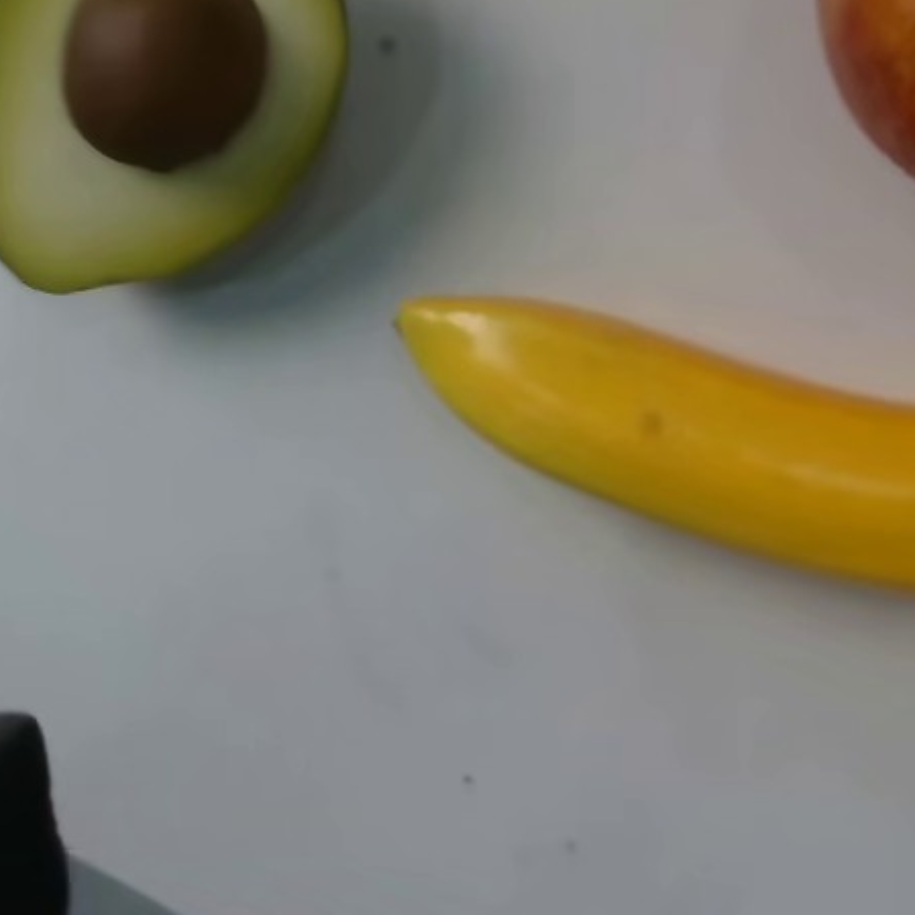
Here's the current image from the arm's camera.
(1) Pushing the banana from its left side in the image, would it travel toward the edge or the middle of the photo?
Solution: the edge
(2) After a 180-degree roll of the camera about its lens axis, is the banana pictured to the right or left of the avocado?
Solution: left
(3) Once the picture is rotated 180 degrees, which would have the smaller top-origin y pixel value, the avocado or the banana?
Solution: the banana
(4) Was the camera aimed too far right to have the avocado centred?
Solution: yes
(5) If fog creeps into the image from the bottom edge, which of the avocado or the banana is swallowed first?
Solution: the banana
